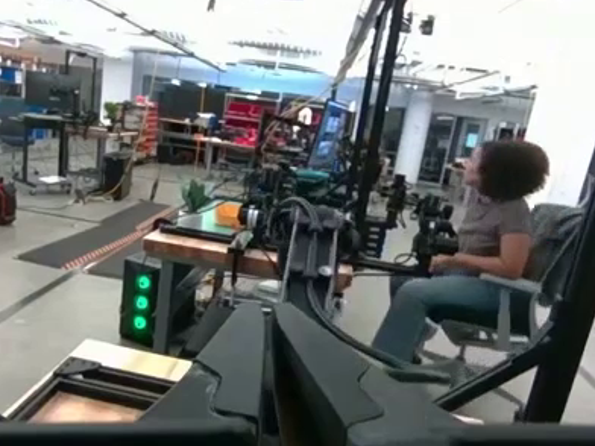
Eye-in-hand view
distance from camera to the surface at column 591, row 393 - 3.06 meters
range the surface at column 46, row 56 to the surface at column 151, row 160 - 1.63 meters
the surface at column 254, row 325 distance to camera - 0.09 meters
the surface at column 46, row 56 depth value - 5.29 meters
closer: the surface at column 151, row 160 or the surface at column 192, row 295 - the surface at column 192, row 295
distance from camera to the surface at column 521, row 65 - 5.28 meters
the surface at column 34, row 342 camera distance - 2.37 meters
true distance the surface at column 521, row 65 to the surface at column 192, row 295 - 4.38 meters
